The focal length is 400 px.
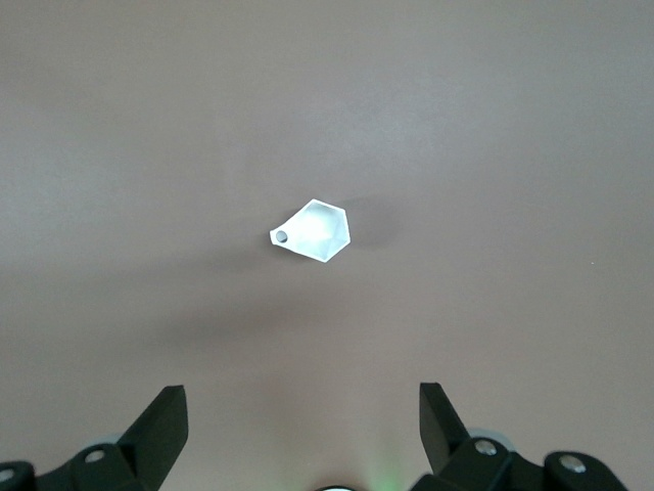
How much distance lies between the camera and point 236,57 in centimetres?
58.7

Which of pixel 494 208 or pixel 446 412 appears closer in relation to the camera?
pixel 446 412

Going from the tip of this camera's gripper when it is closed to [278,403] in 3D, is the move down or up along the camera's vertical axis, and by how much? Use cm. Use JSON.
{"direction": "down", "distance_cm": 21.1}

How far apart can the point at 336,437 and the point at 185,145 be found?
21.69 inches

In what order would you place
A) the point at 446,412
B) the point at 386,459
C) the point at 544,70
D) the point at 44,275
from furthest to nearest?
the point at 386,459
the point at 44,275
the point at 544,70
the point at 446,412

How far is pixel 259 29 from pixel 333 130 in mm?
183

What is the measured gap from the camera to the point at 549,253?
0.631 metres

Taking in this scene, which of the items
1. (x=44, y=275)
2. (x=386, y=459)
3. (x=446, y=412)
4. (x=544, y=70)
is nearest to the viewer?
(x=446, y=412)

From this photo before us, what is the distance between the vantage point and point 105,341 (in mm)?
665

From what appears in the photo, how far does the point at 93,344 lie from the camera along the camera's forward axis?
2.185 ft

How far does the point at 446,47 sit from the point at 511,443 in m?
0.666

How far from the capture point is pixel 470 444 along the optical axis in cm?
11.0

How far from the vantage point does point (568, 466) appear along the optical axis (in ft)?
0.313

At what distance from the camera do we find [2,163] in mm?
615

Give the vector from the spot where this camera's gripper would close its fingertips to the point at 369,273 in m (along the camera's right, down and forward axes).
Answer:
(0.075, -0.017, 0.478)

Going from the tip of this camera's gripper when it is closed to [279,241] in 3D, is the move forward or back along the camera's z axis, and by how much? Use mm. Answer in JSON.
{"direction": "forward", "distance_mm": 451}

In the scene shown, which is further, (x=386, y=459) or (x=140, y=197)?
(x=386, y=459)

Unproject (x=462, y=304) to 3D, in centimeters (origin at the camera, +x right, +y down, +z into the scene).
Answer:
(21.8, 9.4, 64.7)

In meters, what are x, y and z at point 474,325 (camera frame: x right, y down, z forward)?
(0.240, 0.130, 0.653)

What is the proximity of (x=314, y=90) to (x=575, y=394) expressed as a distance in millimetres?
666

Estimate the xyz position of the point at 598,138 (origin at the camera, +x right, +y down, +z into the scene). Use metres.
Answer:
(0.412, -0.166, 0.601)

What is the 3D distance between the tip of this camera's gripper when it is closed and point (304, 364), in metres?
0.525

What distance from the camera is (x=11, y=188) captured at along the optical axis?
62.2cm

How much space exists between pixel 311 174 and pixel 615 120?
0.471m

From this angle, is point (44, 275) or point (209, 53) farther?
point (44, 275)

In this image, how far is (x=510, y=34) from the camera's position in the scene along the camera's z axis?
576 millimetres

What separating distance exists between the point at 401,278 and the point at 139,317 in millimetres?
439
